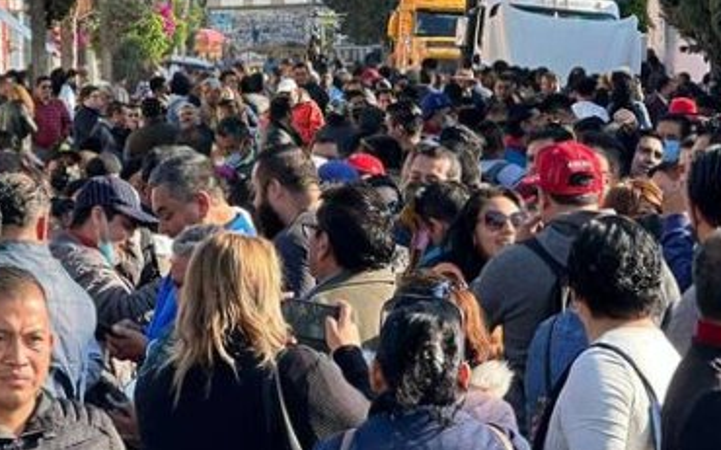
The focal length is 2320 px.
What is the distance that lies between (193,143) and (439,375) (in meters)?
9.98

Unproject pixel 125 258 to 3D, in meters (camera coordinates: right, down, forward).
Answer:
(-0.99, 0.14, 9.83)

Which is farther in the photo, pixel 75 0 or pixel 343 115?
pixel 75 0

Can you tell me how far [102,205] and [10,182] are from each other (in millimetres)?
2188

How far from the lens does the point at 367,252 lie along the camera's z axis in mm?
6965

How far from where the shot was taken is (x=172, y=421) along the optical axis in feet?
19.3

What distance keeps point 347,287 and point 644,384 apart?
5.44ft

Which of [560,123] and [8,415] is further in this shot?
[560,123]

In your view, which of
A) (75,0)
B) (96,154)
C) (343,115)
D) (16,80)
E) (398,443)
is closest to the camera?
(398,443)

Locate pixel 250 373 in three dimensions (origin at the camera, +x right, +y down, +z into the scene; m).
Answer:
(-0.28, 0.37, 5.84)

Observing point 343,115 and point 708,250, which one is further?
point 343,115

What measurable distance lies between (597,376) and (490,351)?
2.92ft

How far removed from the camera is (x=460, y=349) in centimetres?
493

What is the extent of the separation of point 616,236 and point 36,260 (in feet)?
6.58

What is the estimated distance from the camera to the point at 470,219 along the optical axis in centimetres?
854

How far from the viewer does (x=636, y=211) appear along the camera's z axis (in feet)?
29.2

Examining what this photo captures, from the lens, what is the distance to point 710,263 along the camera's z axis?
17.1 ft

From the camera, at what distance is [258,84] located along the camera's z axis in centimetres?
2410

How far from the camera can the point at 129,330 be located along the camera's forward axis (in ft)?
26.8

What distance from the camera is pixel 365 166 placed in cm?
1175

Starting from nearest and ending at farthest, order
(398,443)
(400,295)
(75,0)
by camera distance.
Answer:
(398,443), (400,295), (75,0)

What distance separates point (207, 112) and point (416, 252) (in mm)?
9993

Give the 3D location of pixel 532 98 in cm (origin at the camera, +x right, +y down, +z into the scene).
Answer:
(153, -112, 2055)
